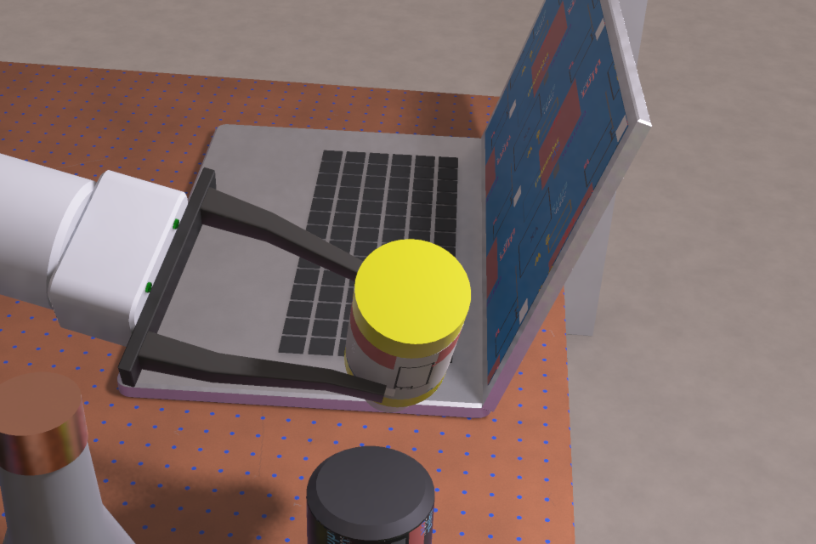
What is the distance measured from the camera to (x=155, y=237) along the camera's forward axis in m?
0.511

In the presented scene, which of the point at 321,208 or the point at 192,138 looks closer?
the point at 321,208

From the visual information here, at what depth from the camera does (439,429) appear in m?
0.694

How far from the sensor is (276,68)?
9.666 feet

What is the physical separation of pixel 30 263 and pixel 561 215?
0.300m

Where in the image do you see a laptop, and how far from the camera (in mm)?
[425,190], 899 mm

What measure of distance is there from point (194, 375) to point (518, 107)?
435 millimetres

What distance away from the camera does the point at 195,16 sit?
3.200 meters

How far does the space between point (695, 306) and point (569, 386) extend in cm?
35.9

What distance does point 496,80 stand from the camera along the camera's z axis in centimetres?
293.5

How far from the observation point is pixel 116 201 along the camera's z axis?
1.698ft

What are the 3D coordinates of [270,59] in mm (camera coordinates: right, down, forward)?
(-358, -556, 2991)

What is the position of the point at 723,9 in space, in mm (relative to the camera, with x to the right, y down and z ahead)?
(931, -773, 3378)

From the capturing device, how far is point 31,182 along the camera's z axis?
509 mm

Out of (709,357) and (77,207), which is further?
(709,357)

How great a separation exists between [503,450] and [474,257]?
0.185m

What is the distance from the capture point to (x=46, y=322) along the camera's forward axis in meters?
0.766

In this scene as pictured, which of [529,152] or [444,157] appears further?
[444,157]
